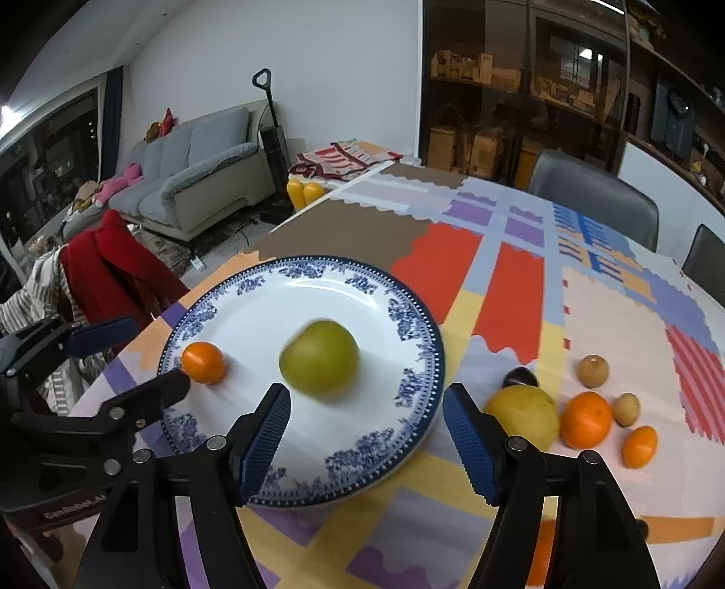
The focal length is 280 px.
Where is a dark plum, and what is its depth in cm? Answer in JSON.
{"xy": [520, 377], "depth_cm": 15.9}
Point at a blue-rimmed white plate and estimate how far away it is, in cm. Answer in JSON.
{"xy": [345, 281], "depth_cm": 24.5}
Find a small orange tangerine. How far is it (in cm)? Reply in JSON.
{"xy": [203, 363], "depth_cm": 16.3}
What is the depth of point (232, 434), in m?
0.076
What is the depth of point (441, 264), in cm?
27.8
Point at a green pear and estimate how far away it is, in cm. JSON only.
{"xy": [318, 360], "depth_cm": 15.1}
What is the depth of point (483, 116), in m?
0.912
